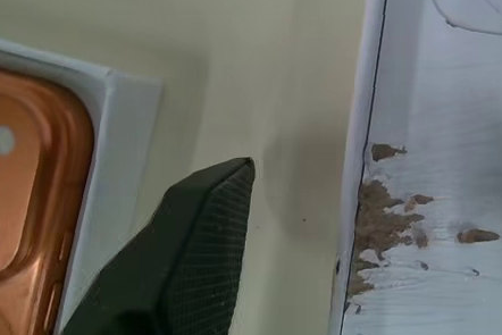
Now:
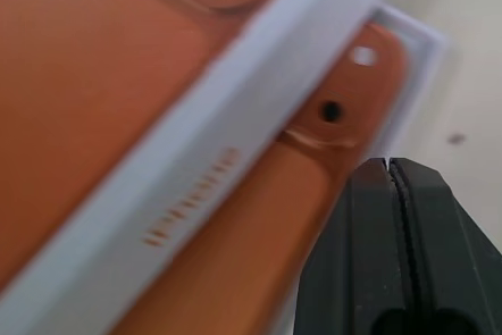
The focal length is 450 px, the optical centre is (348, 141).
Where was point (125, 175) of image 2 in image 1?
out of view
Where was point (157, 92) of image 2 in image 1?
out of view
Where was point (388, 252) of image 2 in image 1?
on the gripper
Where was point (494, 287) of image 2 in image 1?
on the gripper
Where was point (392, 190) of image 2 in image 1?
on the gripper
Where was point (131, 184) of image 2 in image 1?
out of view
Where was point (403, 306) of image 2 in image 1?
on the gripper
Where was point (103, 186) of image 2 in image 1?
out of view
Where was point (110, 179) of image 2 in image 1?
out of view
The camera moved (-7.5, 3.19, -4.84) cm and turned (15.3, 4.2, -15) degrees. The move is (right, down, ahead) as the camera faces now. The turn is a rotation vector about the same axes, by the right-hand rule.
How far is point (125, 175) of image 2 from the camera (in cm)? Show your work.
Same point in image 1: out of view, so can't triangulate
Estimated depth: about 9.2 cm
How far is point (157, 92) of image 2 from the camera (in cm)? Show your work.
Same point in image 1: out of view, so can't triangulate
Estimated depth: about 9.9 cm
